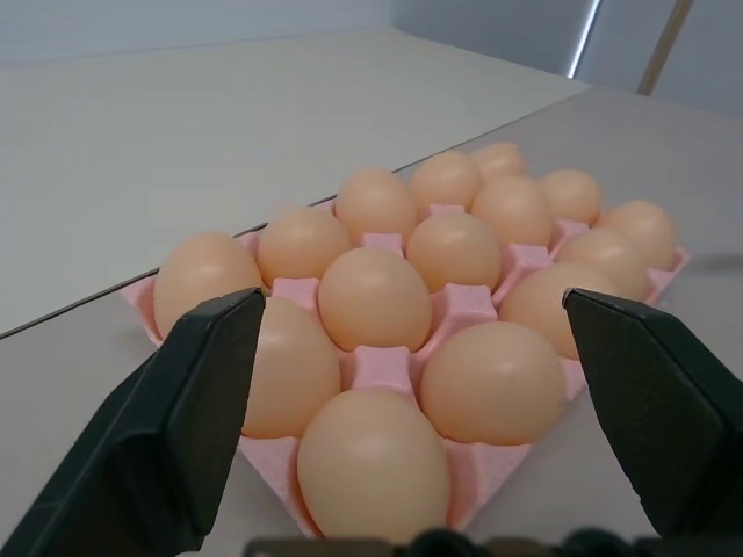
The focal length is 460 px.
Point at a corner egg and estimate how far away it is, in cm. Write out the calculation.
Pixel: (374, 463)
Edges: (297, 465), (447, 465)
Size in the image = 447 - 297 = 150 px
True size ≈ 3.9 cm
Depth = focal length × true size / size in the image = 460 × 3.9 / 150 = 12.0 cm
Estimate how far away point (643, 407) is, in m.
0.07
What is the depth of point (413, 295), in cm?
16.0
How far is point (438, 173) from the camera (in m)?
0.23
